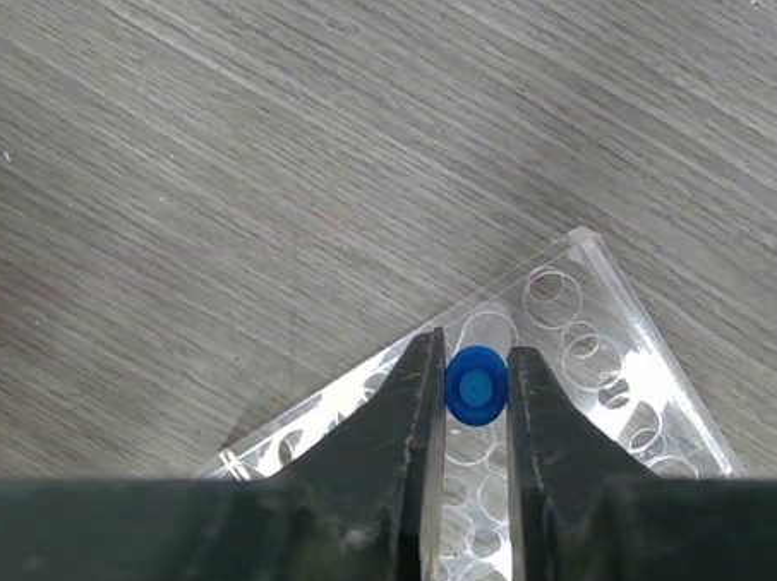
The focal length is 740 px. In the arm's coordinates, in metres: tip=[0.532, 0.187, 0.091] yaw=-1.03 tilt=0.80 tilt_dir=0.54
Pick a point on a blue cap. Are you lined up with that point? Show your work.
Blue cap: pixel (475, 379)
Spot straight below the gripper: (477, 358)
Error right in the image ~ 0.000 m
Error up in the image ~ 0.001 m
Image right, in the arm's axes = (cos(yaw), sin(yaw)) = (cos(-1.03), sin(-1.03)) = (0.515, -0.857)
Image up, in the arm's axes = (-sin(yaw), cos(yaw)) = (0.857, 0.515)
Move = error right * image right + error up * image up = 0.000 * (0.515, -0.857) + 0.001 * (0.857, 0.515) = (0.001, 0.001) m
New position = tip + move = (0.532, 0.187) + (0.001, 0.001) = (0.533, 0.188) m
Length of the move = sqrt(0.001**2 + 0.001**2) = 0.001 m
Lined up (within 0.02 m)? 0.001 < 0.02, so yes
